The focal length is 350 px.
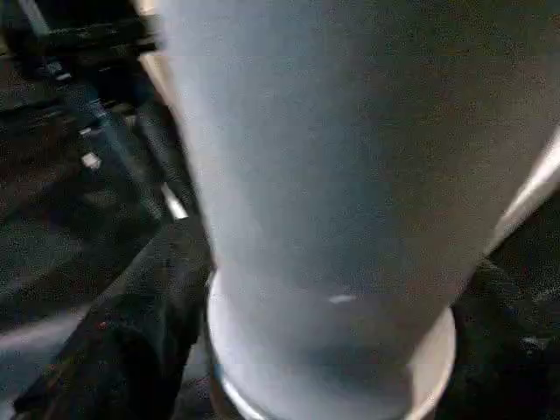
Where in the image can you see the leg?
(332, 174)

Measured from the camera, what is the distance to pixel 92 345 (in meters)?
0.063

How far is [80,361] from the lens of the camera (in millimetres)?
61

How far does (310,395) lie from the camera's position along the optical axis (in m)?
0.074
